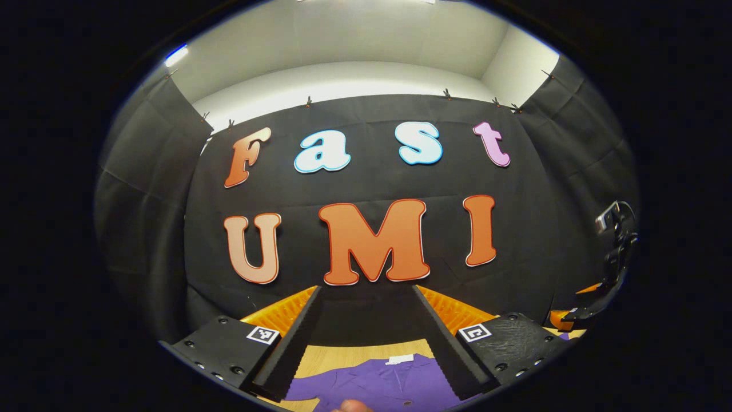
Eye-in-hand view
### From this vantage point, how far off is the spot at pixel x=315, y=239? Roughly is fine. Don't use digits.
Sixty-seven centimetres.

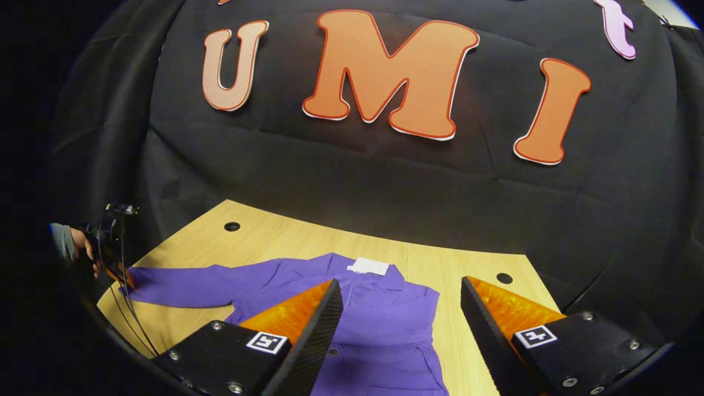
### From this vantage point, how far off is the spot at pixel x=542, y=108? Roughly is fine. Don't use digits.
Thirty-seven centimetres.

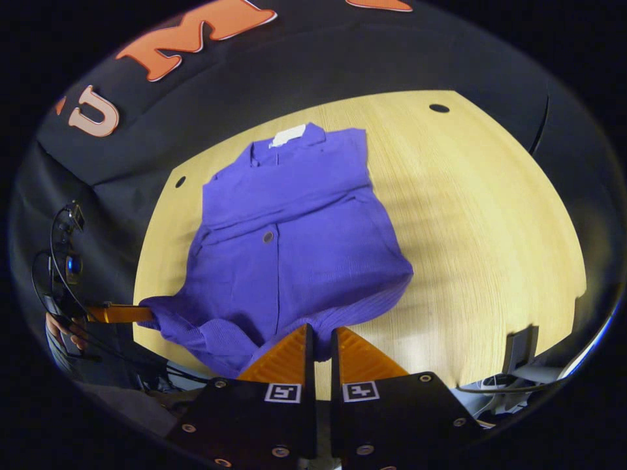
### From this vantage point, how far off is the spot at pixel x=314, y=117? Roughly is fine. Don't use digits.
Forty-nine centimetres.

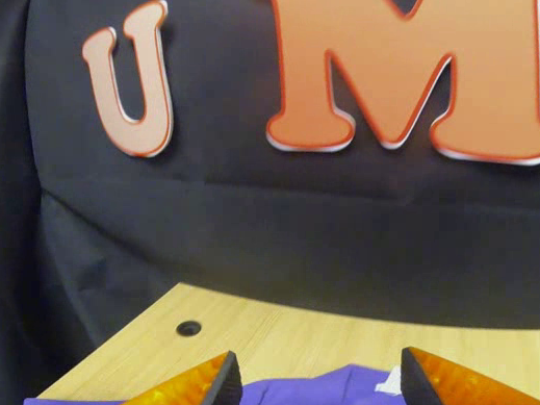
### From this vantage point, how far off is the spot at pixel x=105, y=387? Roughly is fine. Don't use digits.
Forty-four centimetres.

